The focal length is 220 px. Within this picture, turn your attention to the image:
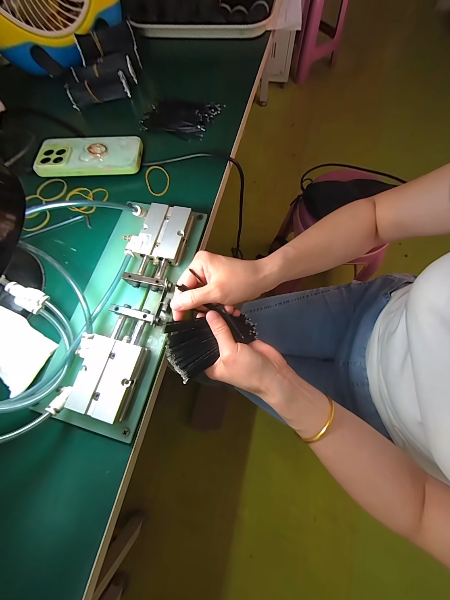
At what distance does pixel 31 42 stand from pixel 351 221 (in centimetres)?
62.3

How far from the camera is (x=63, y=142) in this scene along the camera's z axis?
348mm

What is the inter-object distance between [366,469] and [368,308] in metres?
0.267

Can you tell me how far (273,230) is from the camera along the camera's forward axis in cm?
116.2

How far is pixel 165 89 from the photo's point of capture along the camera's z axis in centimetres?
54.3

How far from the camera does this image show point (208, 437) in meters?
0.877

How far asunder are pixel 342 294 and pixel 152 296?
0.381 meters

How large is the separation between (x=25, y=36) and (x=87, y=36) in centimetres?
10.5

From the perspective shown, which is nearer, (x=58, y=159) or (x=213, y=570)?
(x=58, y=159)

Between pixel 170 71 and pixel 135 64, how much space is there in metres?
0.121

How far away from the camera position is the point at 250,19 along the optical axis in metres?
0.423

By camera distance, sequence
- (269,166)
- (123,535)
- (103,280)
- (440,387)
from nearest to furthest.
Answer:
(440,387)
(103,280)
(123,535)
(269,166)

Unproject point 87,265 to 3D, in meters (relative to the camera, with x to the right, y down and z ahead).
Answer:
(-0.185, -0.046, 0.302)

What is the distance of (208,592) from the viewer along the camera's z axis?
2.897 feet

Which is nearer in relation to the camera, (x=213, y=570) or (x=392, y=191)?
(x=392, y=191)

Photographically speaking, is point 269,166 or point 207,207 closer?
point 207,207

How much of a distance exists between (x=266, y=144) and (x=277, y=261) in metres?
1.289

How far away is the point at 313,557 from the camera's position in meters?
0.878

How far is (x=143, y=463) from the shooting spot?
78.5 centimetres

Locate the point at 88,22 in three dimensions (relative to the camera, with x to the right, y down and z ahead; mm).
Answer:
(-249, -508, 412)

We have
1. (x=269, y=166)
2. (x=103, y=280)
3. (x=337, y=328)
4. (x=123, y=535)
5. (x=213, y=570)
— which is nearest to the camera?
(x=103, y=280)

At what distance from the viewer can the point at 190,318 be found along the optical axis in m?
0.252

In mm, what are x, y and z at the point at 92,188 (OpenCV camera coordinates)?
(-203, -172, 345)
